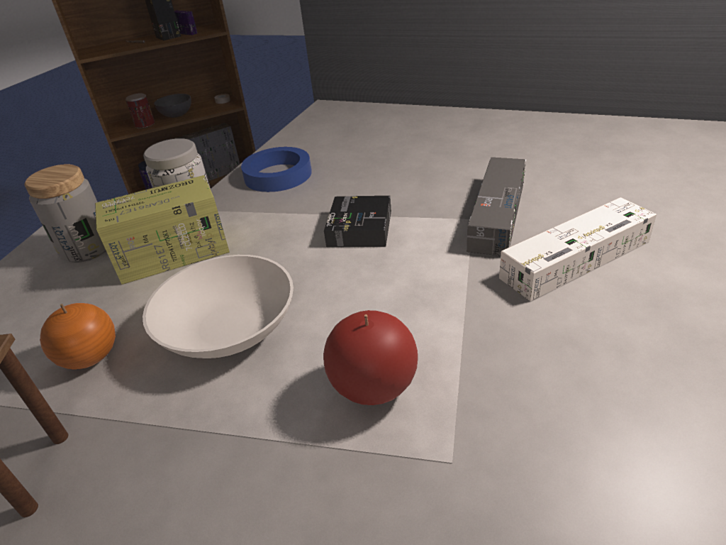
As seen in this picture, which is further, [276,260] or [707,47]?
[707,47]

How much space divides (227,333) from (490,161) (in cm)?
41.6

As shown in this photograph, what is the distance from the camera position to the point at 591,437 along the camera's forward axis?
1.390ft

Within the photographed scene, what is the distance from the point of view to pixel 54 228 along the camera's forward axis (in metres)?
0.652

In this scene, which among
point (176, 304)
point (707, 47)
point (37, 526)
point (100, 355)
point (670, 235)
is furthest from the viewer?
point (707, 47)

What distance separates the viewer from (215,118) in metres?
2.270

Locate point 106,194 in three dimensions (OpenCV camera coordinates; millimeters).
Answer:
(-1375, -420, 2896)

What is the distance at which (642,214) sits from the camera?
0.597m

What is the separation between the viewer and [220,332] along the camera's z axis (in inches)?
21.76

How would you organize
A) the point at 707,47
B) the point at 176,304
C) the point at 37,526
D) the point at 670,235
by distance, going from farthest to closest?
the point at 707,47 > the point at 670,235 > the point at 176,304 > the point at 37,526

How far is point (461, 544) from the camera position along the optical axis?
0.367 metres

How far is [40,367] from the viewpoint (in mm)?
540

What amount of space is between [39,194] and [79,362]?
0.238 metres

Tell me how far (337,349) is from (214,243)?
11.58 inches

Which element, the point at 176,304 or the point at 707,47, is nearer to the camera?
the point at 176,304

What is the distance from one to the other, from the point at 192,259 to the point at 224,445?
28.1 cm

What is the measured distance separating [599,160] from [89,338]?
700mm

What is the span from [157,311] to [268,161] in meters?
0.382

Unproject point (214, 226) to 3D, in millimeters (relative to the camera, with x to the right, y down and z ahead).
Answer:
(-178, -56, 648)

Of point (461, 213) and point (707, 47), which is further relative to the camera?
point (707, 47)

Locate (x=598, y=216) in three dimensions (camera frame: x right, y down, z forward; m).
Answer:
(0.263, -0.062, 0.601)

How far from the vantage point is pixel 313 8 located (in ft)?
3.263

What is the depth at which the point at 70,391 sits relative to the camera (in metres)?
0.511
